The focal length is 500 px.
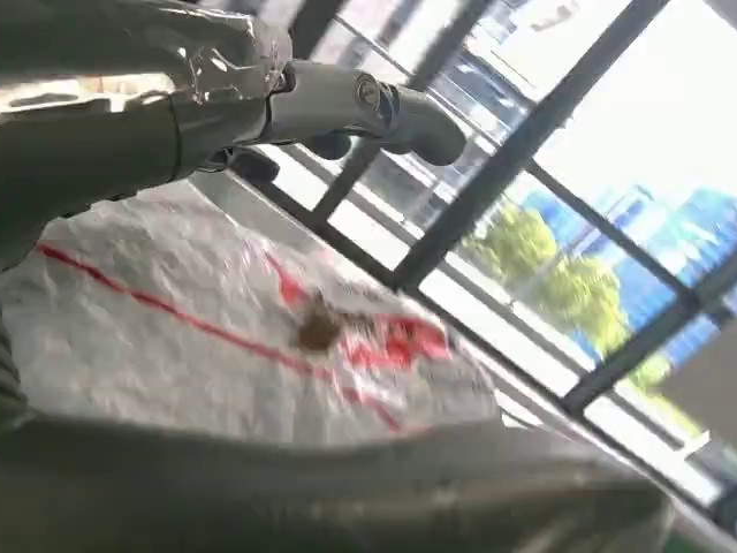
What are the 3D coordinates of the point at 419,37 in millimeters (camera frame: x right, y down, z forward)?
(267, -1270, 2635)

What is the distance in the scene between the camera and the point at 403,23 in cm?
261.8

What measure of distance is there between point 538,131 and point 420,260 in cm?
94.4

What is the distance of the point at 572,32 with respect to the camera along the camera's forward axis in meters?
2.537

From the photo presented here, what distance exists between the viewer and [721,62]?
2.492m

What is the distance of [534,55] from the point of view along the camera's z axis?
8.525ft

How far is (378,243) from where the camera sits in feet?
9.743

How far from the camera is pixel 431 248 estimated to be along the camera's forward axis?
2944 mm

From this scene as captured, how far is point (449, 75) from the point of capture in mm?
2675

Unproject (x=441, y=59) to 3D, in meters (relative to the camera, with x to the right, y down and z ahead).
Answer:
(0.384, -1.157, 2.653)

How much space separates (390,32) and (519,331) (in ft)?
6.329

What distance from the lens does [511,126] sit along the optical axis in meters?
2.733
